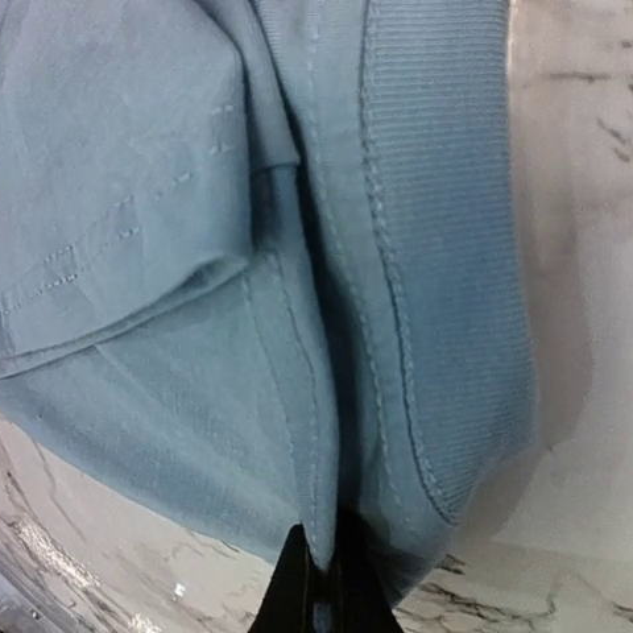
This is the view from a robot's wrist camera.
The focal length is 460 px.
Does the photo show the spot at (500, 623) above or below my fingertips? Below
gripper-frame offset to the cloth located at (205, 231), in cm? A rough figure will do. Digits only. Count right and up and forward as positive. -2, 7, 1
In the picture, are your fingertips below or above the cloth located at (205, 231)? Below
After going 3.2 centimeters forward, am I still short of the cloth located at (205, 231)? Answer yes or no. No
